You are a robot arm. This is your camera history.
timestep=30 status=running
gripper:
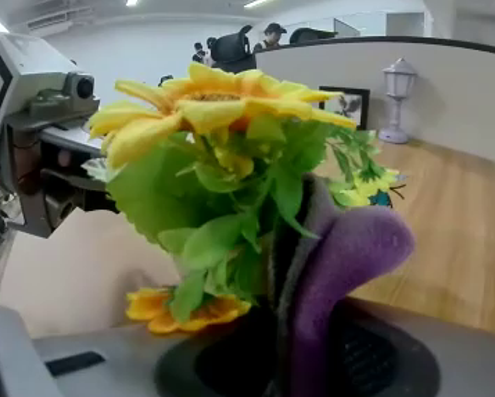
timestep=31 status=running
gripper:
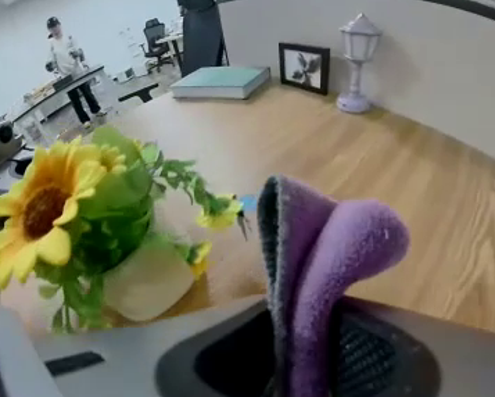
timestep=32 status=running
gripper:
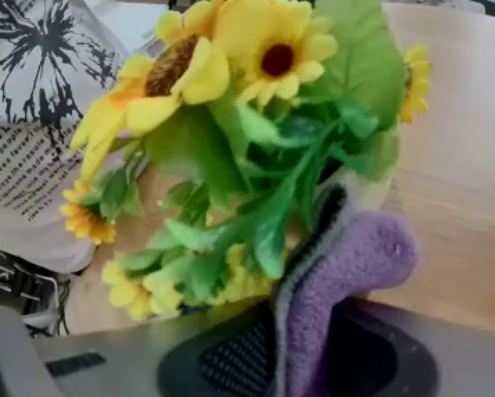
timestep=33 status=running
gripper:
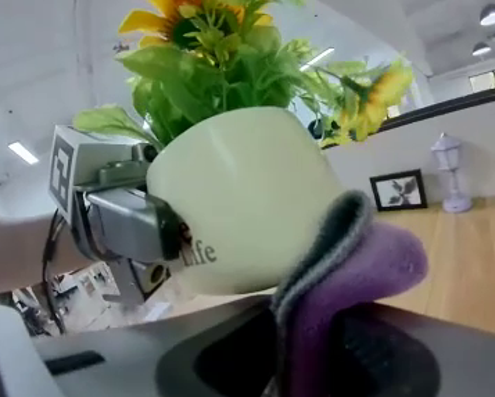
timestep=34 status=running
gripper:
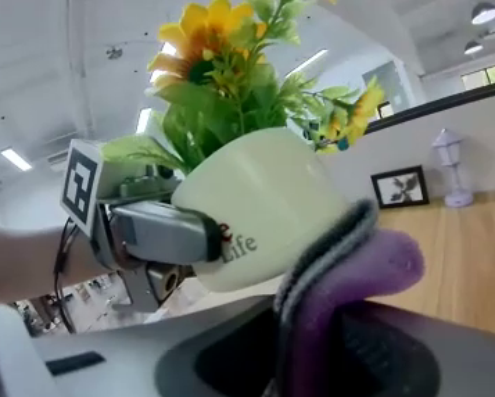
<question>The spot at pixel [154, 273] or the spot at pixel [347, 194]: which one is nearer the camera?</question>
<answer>spot at pixel [154, 273]</answer>
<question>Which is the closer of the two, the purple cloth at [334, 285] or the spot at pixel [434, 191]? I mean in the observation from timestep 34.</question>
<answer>purple cloth at [334, 285]</answer>
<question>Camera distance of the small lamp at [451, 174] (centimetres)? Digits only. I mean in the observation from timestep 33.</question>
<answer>33.5</answer>
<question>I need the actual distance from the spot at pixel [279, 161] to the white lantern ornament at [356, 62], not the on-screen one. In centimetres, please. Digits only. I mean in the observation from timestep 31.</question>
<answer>25.4</answer>
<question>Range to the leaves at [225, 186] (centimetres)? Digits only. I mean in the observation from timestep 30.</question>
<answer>8.7</answer>
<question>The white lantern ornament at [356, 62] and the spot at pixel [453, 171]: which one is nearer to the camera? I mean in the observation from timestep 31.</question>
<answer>spot at pixel [453, 171]</answer>
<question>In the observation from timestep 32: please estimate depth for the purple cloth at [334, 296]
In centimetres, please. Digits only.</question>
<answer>7.6</answer>
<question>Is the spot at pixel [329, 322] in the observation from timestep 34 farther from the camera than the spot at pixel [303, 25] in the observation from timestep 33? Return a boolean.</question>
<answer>false</answer>
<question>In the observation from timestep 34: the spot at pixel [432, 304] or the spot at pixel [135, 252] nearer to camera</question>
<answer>spot at pixel [135, 252]</answer>
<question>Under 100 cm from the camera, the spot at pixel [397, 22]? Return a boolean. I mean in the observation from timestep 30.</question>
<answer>false</answer>
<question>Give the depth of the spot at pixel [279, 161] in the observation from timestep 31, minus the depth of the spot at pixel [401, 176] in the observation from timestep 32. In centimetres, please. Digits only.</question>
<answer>16.6</answer>
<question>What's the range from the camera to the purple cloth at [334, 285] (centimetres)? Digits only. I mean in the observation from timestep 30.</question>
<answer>8.0</answer>
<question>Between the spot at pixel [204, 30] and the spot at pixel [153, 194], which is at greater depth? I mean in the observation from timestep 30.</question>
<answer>spot at pixel [204, 30]</answer>
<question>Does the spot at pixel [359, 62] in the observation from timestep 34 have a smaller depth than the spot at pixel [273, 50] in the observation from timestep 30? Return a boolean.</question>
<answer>false</answer>
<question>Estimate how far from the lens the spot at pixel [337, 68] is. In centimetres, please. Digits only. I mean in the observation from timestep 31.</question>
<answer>40.1</answer>
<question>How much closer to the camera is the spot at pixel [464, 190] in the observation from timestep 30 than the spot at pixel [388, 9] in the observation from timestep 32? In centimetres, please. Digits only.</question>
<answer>8.3</answer>
